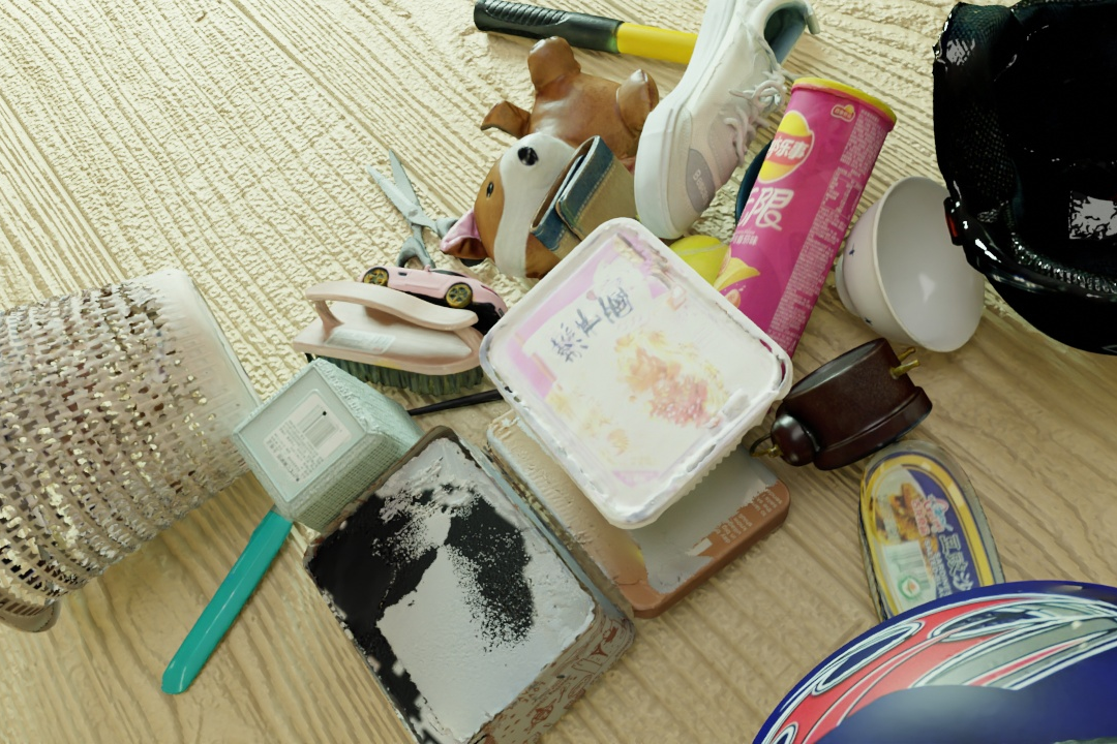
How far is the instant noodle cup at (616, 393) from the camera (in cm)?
57.9
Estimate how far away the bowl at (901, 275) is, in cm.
64.5
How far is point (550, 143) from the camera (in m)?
0.668
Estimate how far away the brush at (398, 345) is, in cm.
70.2
